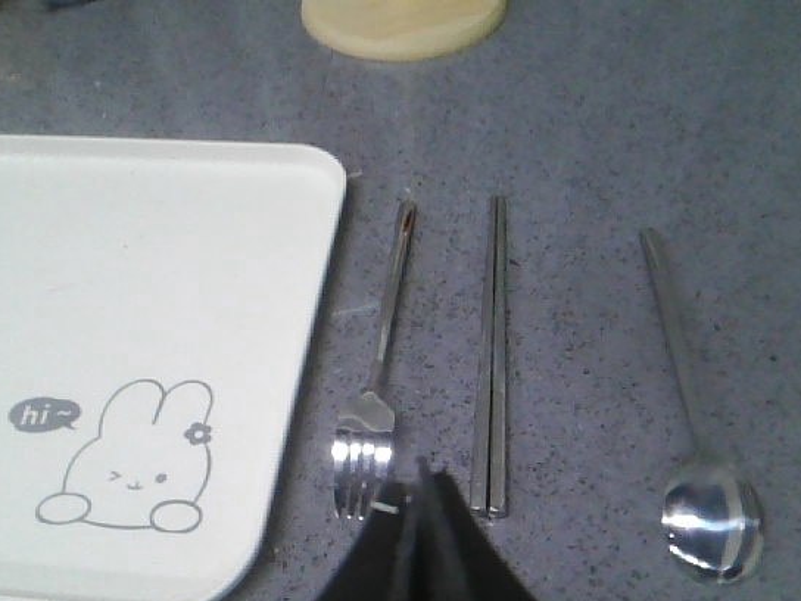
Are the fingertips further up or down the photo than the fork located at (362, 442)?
down

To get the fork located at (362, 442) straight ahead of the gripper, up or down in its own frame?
down

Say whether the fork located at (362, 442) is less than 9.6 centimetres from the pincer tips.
nope

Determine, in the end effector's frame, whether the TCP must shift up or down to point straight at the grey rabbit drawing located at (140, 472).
down

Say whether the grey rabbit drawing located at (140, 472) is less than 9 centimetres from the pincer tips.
nope

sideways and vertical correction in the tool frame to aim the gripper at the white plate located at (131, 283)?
left by 14.3 centimetres, down by 3.3 centimetres

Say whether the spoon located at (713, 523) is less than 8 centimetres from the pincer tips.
nope

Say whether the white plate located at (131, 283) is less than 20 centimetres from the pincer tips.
nope

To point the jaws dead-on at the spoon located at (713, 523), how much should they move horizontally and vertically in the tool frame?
right by 11.2 centimetres, down by 9.2 centimetres

